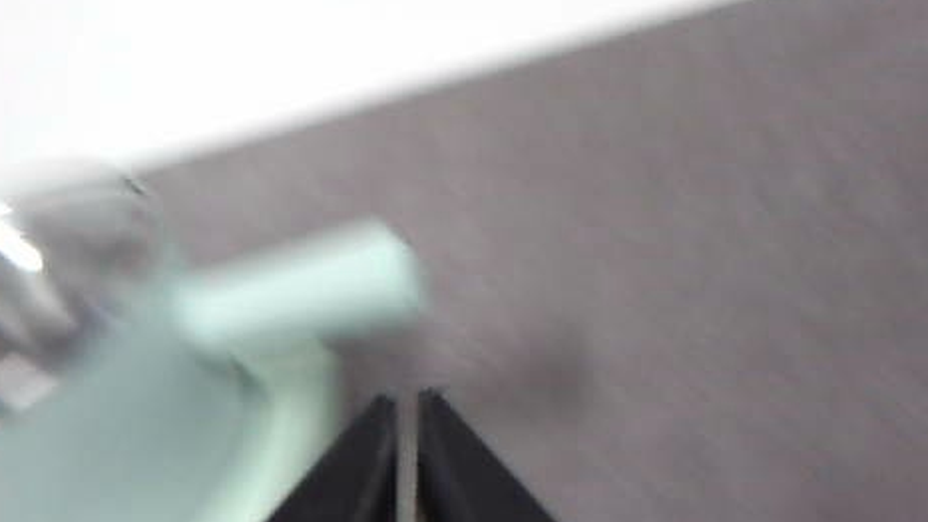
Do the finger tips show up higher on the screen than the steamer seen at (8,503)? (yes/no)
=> Yes
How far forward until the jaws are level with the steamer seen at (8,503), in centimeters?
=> Approx. 11.8cm
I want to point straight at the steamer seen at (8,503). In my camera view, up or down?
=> Down
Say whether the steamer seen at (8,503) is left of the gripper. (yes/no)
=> Yes
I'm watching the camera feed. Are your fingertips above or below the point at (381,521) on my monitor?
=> Above
